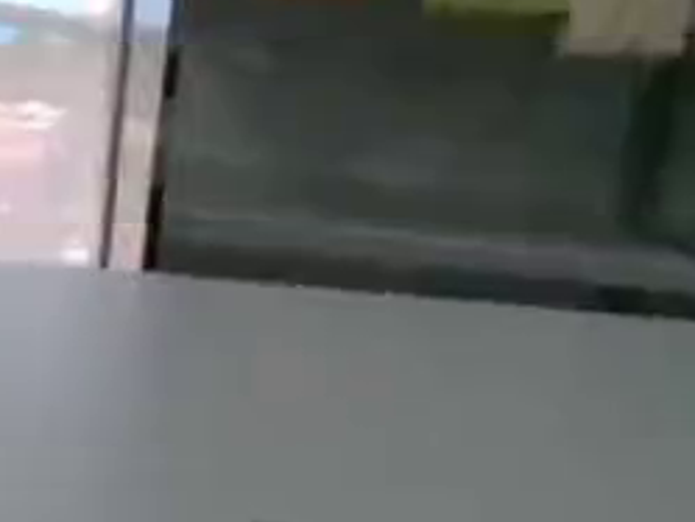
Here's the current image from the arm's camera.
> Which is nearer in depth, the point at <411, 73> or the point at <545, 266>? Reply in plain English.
Of the point at <545, 266> and the point at <411, 73>, the one nearer the lens is the point at <545, 266>.
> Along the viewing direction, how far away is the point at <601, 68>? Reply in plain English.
From the lens, the point at <601, 68> is about 5.6 feet away.
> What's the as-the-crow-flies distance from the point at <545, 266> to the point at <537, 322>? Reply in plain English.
A straight line from the point at <545, 266> to the point at <537, 322> would be 2.2 feet long.
